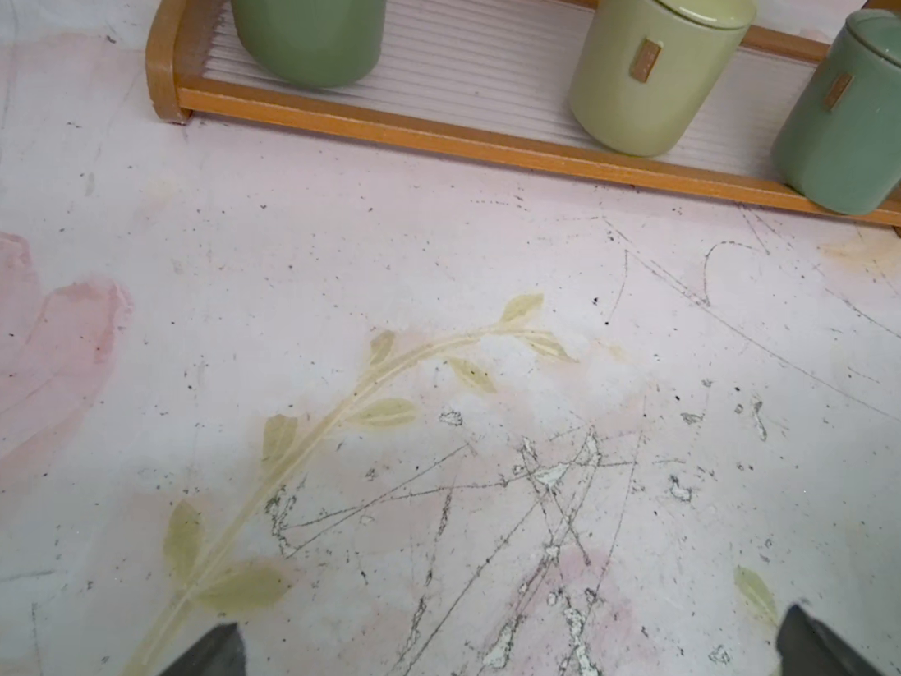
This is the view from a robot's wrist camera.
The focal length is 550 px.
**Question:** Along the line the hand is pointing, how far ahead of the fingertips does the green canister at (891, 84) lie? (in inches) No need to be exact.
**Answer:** about 10in

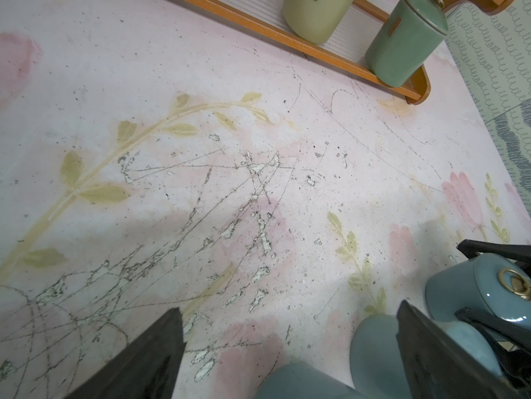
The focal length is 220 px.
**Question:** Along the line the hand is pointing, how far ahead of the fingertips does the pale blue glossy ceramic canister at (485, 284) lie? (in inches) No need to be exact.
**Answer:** about 4in

